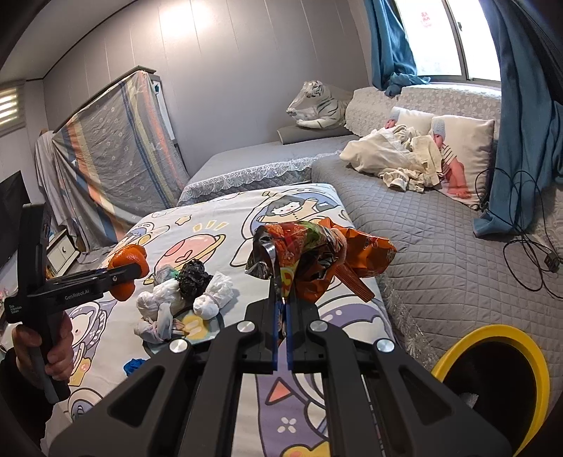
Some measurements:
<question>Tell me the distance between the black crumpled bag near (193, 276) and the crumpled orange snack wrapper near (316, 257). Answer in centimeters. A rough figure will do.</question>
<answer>25</answer>
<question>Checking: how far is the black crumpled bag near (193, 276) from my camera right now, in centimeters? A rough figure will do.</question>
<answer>31</answer>
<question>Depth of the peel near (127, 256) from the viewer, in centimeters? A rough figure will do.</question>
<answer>20</answer>
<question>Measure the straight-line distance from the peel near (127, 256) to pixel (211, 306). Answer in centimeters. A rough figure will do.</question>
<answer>14</answer>
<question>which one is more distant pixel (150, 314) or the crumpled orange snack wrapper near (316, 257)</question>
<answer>pixel (150, 314)</answer>
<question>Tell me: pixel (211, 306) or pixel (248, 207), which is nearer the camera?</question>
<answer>pixel (211, 306)</answer>
